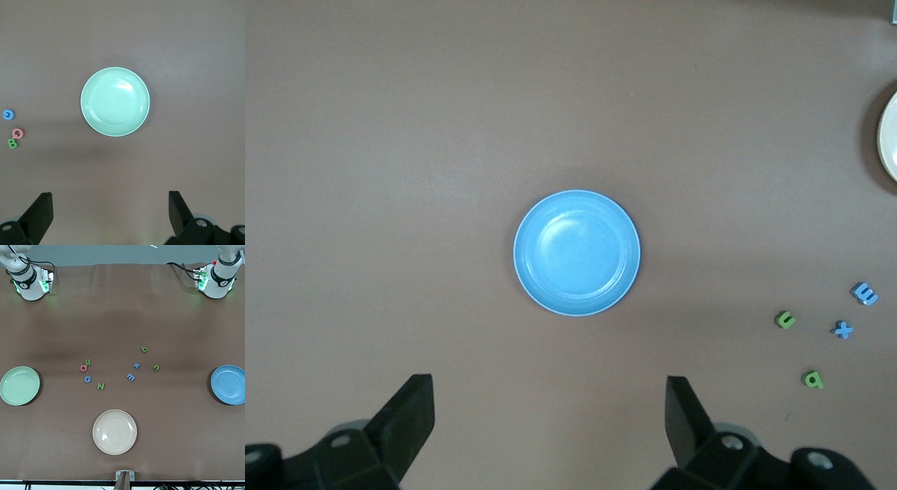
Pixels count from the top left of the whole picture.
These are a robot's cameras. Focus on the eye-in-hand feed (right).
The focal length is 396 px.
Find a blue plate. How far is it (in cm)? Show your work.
Pixel: (577, 253)
Edges: (513, 253), (640, 253)
Span in pixels = 640 - 513 = 127 px
True span ~ 20.2 cm
Depth = focal length * true span / span in pixels = 396 * 20.2 / 127 = 63.0 cm
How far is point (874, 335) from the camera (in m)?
0.664
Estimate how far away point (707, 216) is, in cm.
64.5
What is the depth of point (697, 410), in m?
0.124
